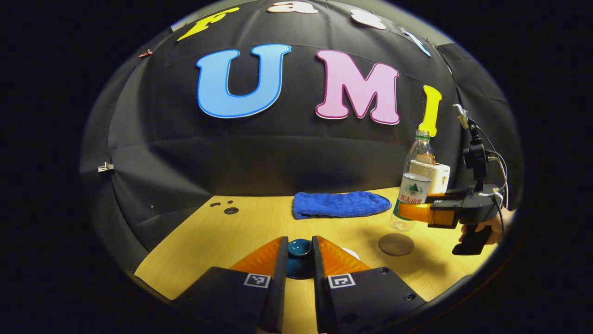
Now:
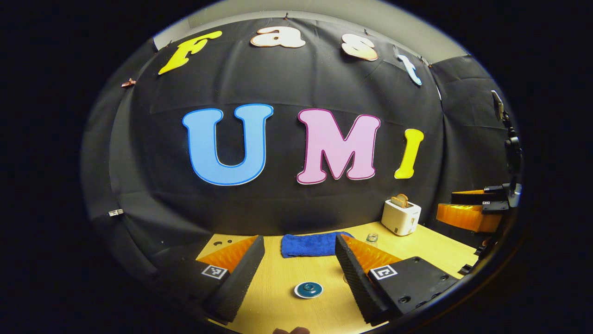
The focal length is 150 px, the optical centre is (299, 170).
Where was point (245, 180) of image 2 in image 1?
[256, 109]
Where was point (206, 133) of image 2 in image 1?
[219, 69]
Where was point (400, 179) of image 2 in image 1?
[424, 135]
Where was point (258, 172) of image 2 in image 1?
[272, 100]
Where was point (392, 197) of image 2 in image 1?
[417, 155]
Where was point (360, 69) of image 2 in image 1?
[371, 33]
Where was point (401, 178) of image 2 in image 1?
[426, 135]
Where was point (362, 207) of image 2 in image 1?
[387, 164]
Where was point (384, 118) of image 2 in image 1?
[402, 71]
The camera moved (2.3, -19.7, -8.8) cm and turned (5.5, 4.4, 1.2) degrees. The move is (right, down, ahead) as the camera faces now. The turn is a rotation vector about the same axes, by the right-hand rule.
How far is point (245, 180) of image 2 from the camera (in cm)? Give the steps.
Same point in image 1: (256, 109)
Lens distortion: too large to triangulate
Depth: about 49.8 cm
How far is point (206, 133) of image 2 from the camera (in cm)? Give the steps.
Same point in image 1: (219, 69)
Lens distortion: too large to triangulate
Depth: about 42.5 cm
